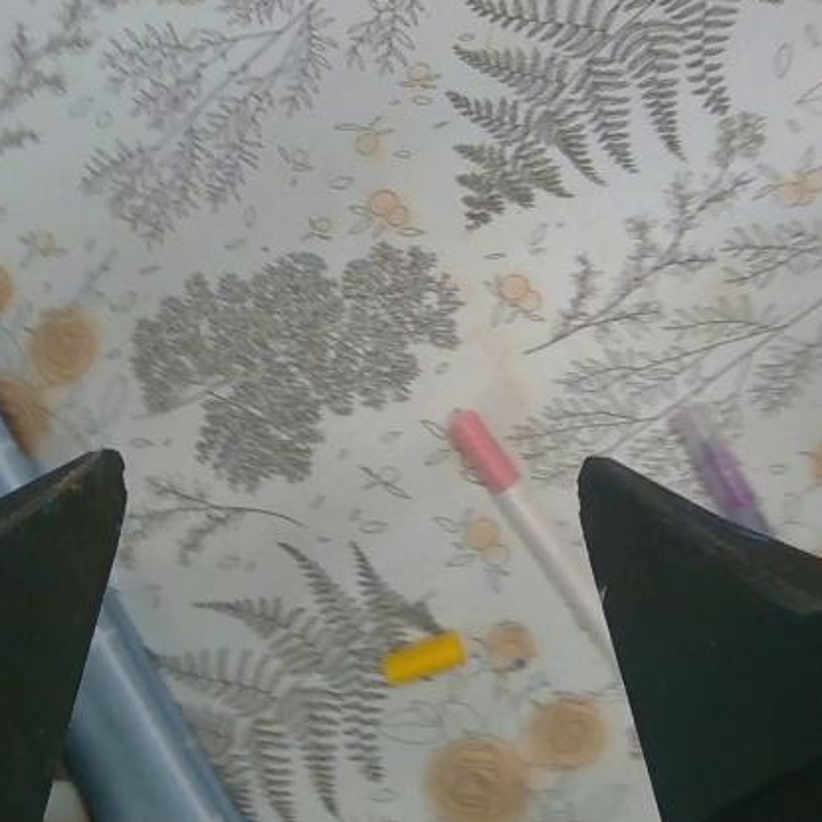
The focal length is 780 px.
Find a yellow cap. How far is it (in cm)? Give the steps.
Location: (426, 658)
Edges: (384, 672), (465, 645)
Size in the image = √((465 - 384)² + (672 - 645)²) = 85 px
Physical size ≈ 3.3 cm
Depth = focal length · physical size / size in the image = 780 · 3.3 / 85 = 30.3 cm
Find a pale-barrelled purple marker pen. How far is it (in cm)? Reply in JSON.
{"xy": [721, 476], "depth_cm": 28.6}
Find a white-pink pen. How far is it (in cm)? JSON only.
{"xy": [476, 442], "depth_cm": 28.8}
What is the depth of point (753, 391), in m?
0.286
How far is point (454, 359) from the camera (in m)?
0.298
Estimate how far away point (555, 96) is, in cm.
29.3
